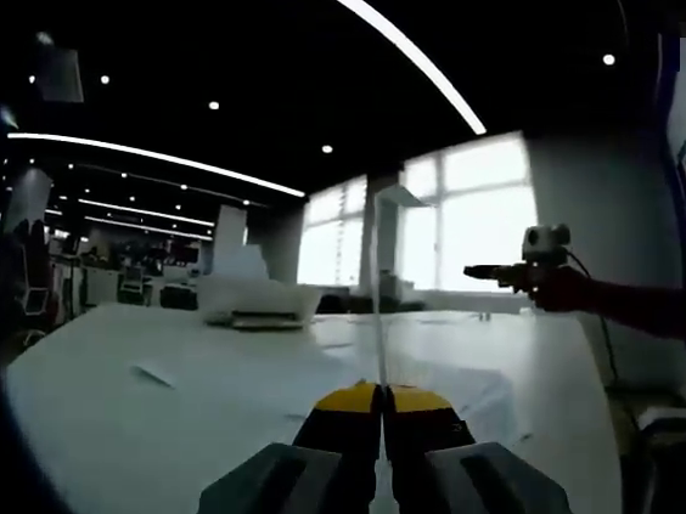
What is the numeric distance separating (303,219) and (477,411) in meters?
5.066

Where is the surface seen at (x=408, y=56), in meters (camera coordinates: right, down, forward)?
(0.419, -1.502, 1.435)

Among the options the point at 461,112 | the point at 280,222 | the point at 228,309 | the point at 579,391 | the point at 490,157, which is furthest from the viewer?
the point at 280,222

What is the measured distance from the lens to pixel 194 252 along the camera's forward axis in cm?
545.4

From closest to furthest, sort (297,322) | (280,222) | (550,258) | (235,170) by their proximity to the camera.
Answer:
(550,258)
(297,322)
(235,170)
(280,222)

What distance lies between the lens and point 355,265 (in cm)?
375.3

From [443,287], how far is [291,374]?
2.564m

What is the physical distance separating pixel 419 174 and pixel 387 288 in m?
1.593

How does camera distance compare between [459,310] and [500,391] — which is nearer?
[500,391]

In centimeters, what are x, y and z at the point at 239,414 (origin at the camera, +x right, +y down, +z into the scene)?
(-11.3, 15.9, 21.2)

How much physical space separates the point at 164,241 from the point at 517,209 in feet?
21.750

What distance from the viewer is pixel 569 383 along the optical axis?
0.815 ft

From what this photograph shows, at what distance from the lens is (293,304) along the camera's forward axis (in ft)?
2.898

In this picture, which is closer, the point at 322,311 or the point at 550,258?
the point at 550,258

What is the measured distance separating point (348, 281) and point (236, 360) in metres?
3.439

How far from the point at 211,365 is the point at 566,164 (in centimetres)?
291.2

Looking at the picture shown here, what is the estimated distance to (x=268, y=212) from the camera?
20.939 feet

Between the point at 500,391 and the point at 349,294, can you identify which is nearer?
the point at 500,391

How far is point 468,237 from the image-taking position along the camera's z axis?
2.489 m

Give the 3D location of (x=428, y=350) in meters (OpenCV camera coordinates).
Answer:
(0.207, 0.231, 0.577)

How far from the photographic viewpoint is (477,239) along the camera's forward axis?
7.900 ft

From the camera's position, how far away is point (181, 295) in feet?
8.275

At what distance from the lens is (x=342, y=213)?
420.5cm
